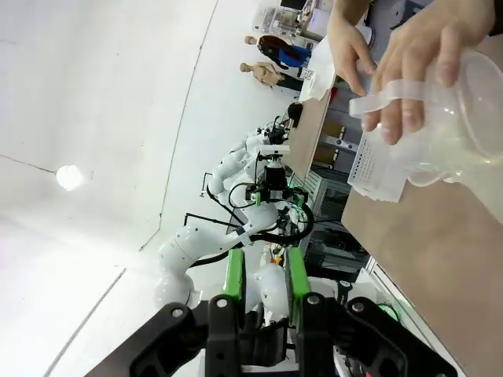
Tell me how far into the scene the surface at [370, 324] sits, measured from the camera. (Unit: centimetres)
I'd estimate 8.6 cm.
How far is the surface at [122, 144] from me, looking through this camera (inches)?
About 181.1 in.
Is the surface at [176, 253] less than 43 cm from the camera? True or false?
false
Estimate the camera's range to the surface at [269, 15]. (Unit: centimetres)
Around 421.4 cm.
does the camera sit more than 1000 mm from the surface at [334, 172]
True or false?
true
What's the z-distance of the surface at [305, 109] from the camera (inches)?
Its depth is about 87.9 in.
